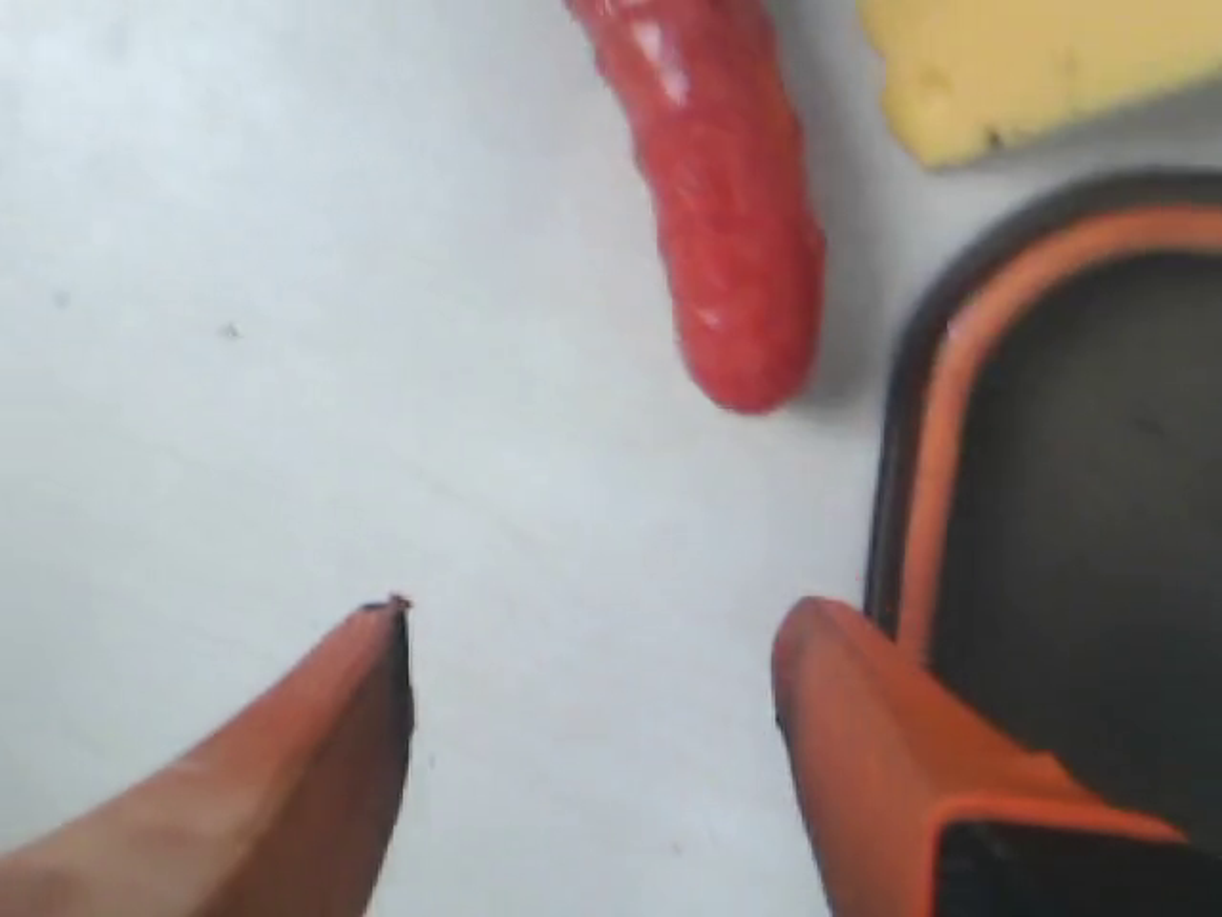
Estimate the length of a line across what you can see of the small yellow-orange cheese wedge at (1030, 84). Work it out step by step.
Physical size ≈ 4.8 cm
Endpoints: (884, 84), (1194, 84)
Apparent size = 1194 − 884 = 310 px
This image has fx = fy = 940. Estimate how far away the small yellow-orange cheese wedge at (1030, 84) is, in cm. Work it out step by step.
Distance from the camera = focal length × physical size / apparent size = 940 × 4.8 / 310 = 14.6 cm
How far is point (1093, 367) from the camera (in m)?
0.170
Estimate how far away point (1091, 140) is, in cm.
16.4
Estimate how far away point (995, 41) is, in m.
0.151
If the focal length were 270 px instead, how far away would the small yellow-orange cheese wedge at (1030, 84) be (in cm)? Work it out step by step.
Distance from the camera = focal length × physical size / apparent size = 270 × 4.8 / 310 = 4.2 cm
